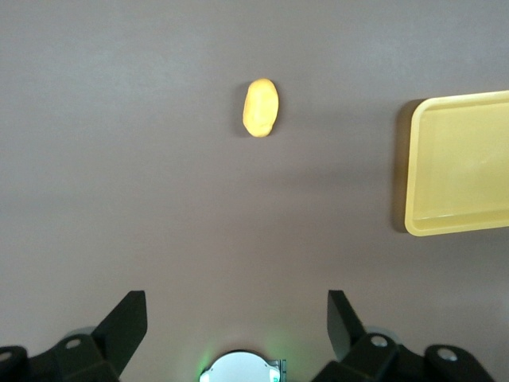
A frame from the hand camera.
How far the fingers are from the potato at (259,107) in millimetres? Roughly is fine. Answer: Approximately 372 mm
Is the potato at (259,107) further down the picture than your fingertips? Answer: No
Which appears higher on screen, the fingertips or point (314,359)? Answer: The fingertips
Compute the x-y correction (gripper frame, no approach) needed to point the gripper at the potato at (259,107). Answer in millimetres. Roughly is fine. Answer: Right 14 mm and up 169 mm
